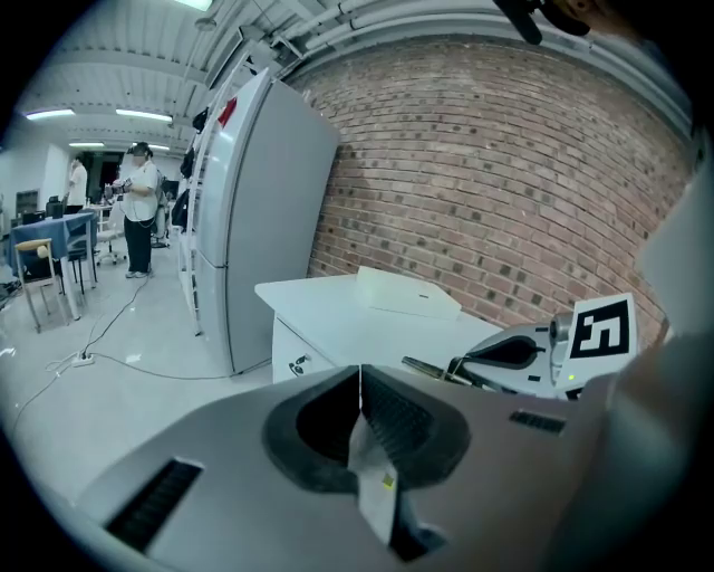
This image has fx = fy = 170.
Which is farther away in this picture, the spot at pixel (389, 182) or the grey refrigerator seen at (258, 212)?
spot at pixel (389, 182)
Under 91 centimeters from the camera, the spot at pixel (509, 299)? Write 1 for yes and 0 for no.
1
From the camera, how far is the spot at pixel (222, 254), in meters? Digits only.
0.569
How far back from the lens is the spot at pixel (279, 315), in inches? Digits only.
12.7
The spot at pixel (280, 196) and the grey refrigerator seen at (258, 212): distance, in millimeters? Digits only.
135
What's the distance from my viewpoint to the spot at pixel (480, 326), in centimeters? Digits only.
54.0
